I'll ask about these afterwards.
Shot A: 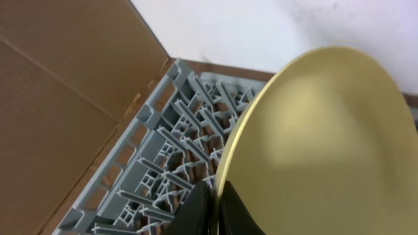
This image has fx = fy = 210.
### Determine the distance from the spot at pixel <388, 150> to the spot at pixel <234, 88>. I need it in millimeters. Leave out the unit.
280

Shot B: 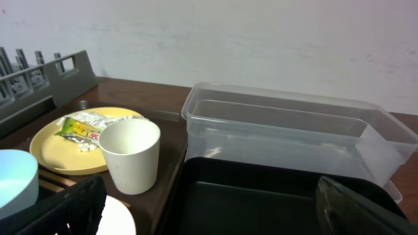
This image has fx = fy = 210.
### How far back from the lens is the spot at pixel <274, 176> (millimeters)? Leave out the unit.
299

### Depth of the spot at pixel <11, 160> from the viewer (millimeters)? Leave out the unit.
279

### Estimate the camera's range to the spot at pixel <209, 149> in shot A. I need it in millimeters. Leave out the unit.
377

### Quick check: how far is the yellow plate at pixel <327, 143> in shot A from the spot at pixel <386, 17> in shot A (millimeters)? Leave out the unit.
203

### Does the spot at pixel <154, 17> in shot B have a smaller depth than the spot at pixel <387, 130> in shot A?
no

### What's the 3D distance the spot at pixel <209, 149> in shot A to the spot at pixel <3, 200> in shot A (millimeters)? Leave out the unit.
385

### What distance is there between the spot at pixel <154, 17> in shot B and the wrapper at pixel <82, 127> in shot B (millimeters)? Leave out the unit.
346

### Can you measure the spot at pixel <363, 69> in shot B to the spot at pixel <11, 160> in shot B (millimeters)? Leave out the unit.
728

